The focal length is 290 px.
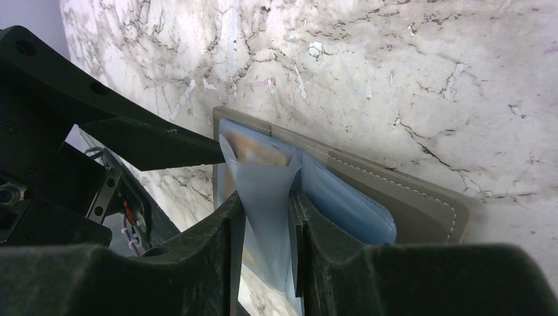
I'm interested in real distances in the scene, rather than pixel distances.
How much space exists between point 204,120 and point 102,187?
8.1 cm

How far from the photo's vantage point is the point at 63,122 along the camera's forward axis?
0.154m

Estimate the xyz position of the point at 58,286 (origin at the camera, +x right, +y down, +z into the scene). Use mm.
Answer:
(-25, 14, 31)

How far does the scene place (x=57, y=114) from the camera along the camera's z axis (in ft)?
0.495

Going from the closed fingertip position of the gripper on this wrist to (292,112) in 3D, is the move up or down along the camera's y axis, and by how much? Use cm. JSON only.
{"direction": "up", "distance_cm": 4.3}

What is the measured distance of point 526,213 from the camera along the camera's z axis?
3.36 inches

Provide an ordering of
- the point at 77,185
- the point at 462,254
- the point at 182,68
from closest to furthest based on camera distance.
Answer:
1. the point at 462,254
2. the point at 77,185
3. the point at 182,68

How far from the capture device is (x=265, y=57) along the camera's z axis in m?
0.151

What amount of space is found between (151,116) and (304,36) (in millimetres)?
92

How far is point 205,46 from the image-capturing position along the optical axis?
0.621ft

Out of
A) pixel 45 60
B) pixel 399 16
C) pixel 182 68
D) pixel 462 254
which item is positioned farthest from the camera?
pixel 182 68

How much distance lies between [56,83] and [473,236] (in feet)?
0.622

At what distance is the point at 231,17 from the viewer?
16.3cm

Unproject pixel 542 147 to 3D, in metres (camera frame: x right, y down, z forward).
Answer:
(0.073, -0.003, 0.079)

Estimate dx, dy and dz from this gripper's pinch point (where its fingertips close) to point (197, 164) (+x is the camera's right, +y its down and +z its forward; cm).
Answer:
(-4.6, -1.5, 3.1)

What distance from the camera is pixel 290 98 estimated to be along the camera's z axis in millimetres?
145

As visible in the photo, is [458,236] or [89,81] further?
[89,81]

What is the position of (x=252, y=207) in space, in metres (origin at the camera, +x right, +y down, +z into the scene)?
(-0.015, 0.025, 0.153)

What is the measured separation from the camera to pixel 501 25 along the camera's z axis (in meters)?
0.079

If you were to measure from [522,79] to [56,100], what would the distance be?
0.188 m

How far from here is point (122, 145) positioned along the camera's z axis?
0.167 meters

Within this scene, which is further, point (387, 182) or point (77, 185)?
point (77, 185)

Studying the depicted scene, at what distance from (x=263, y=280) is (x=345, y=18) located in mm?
172

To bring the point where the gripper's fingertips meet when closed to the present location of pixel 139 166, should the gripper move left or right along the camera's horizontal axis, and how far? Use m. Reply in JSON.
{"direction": "left", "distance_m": 0.086}

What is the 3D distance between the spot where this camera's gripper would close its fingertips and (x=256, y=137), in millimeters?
35

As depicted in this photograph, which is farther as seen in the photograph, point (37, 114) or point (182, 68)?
point (182, 68)
